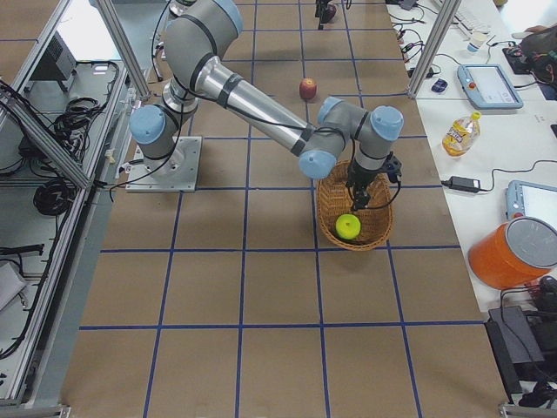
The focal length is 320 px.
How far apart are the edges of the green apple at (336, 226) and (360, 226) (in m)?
0.08
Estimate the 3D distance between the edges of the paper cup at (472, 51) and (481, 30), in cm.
11.5
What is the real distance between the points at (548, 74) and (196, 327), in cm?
214.2
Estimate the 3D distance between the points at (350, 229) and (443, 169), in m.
0.58
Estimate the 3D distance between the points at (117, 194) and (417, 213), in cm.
107.7
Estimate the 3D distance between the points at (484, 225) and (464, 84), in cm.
74.8
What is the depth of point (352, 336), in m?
0.93
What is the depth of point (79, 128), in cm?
217.7
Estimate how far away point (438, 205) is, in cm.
114.0
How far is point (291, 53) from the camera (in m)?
1.56
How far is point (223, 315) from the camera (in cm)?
96.1
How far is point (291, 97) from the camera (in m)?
1.42
